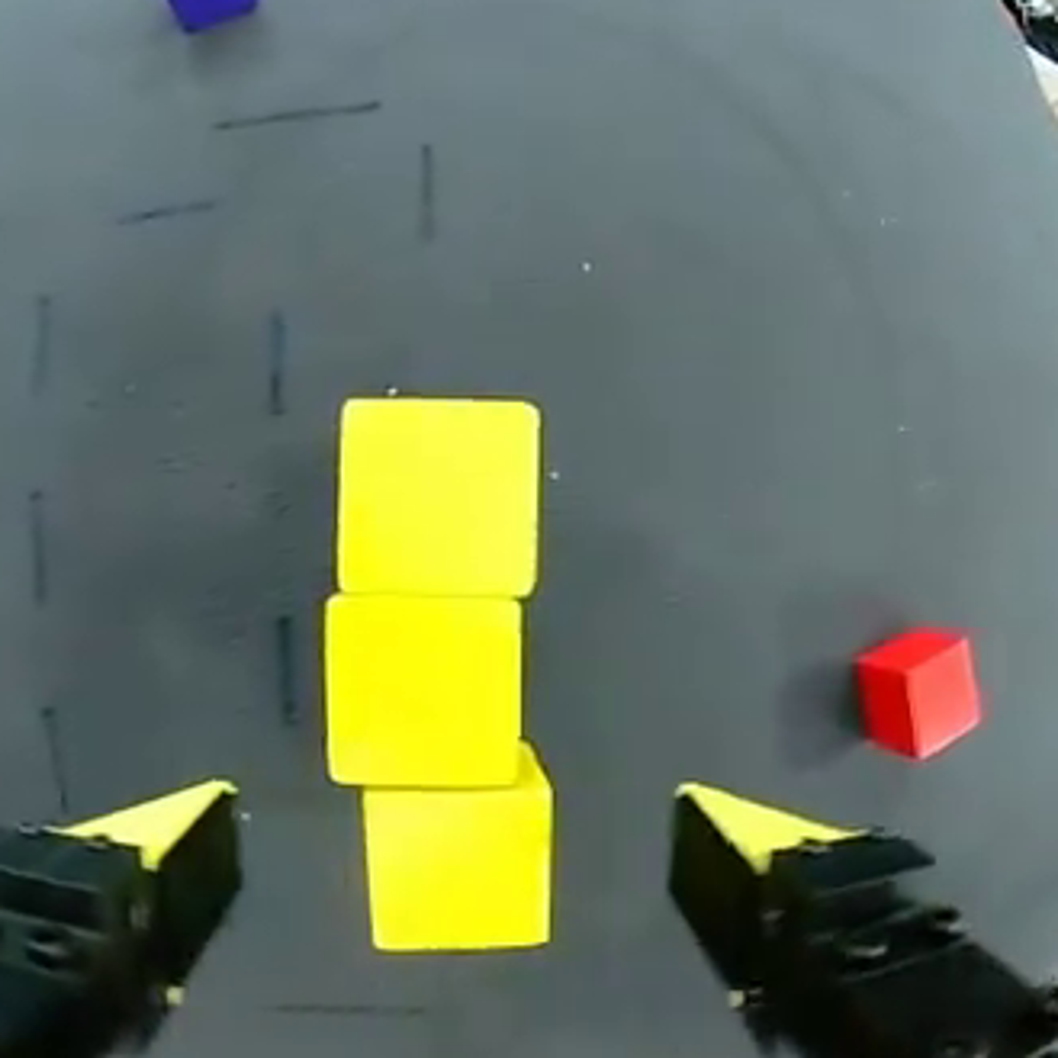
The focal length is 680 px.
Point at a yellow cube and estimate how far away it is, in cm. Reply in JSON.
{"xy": [438, 474], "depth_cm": 10.3}
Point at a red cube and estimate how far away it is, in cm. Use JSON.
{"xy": [918, 683], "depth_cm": 16.2}
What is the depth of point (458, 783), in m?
0.102
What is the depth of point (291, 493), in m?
0.191
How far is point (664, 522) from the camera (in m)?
0.192
